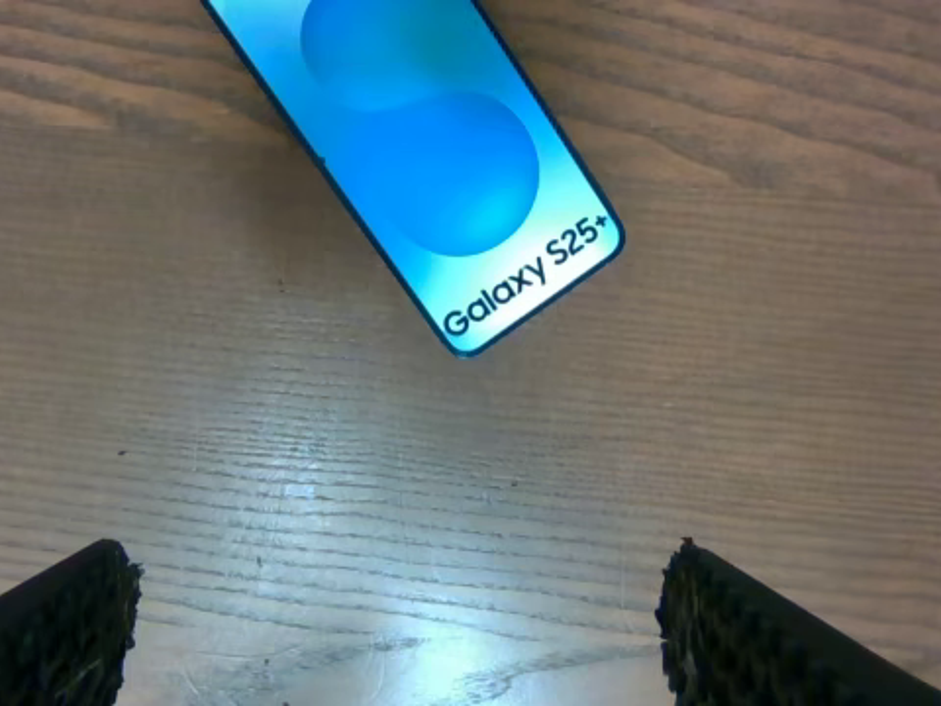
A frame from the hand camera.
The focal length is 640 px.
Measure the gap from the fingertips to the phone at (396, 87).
Approximately 16.8 centimeters.

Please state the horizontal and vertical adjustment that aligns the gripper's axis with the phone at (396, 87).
Left: 0.2 centimeters, up: 5.9 centimeters.

